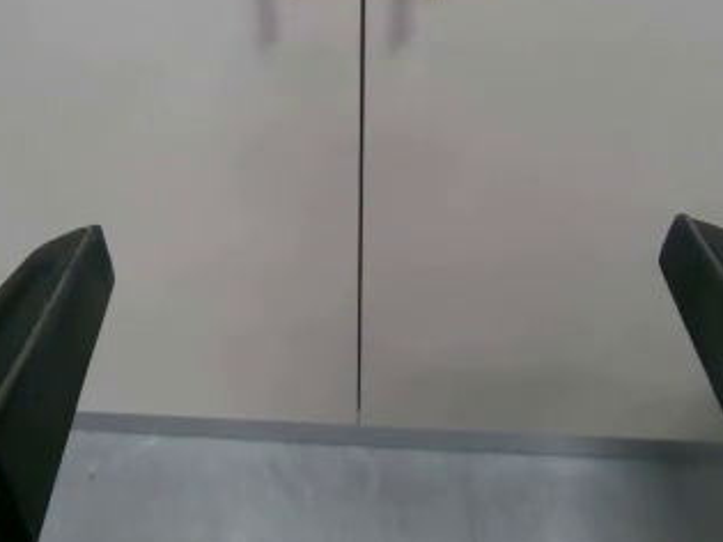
nearer to lens (the cabinet doors seen at 591,132 / the spot at pixel 253,467):
the cabinet doors seen at 591,132
nearer to lens (the spot at pixel 207,233 / the spot at pixel 336,361):
the spot at pixel 207,233
nearer to lens (the spot at pixel 308,366 / the spot at pixel 535,200):
the spot at pixel 535,200
nearer to lens (the spot at pixel 148,104 / the spot at pixel 407,329):
the spot at pixel 148,104
